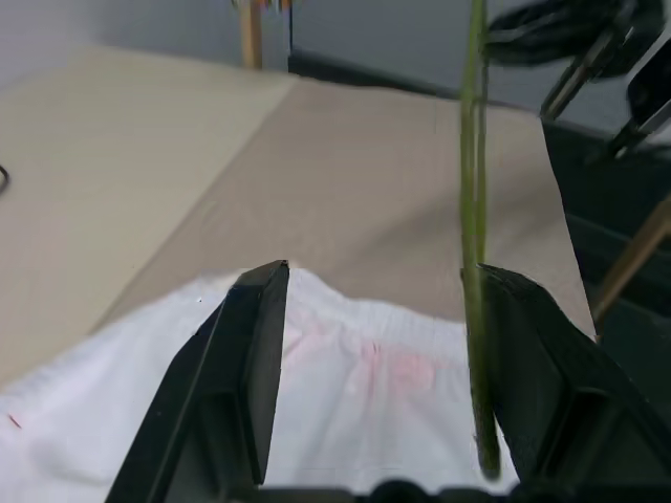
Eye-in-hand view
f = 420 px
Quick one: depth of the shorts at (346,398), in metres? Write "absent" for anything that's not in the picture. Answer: 0.284 m
